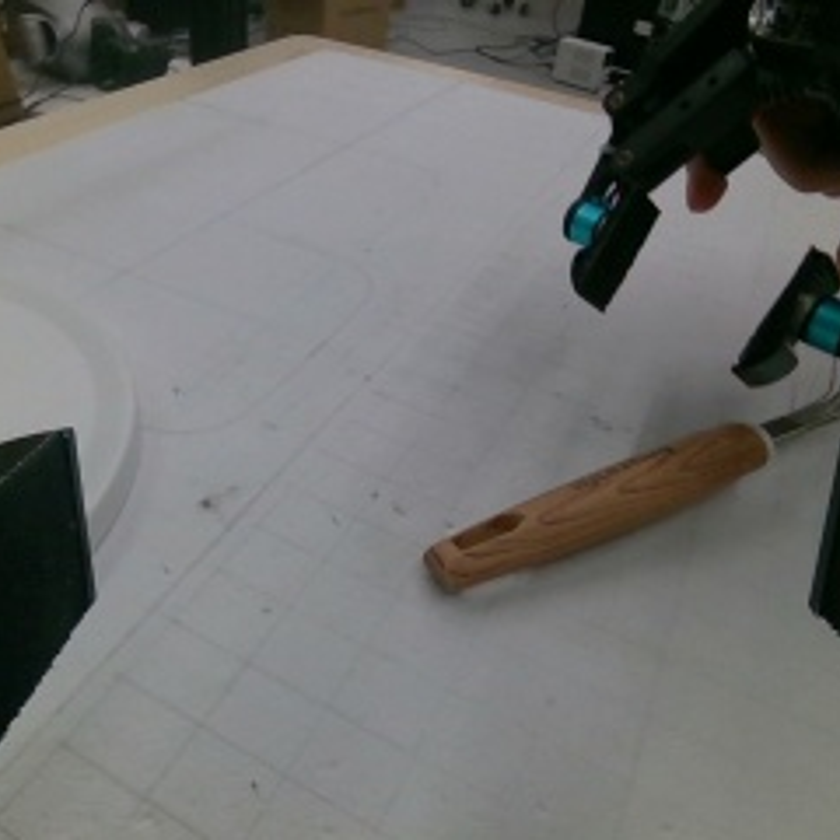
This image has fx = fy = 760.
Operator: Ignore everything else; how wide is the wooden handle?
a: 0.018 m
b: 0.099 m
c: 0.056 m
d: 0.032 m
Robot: a
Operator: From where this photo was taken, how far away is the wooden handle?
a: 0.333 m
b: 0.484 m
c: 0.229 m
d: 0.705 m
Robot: c
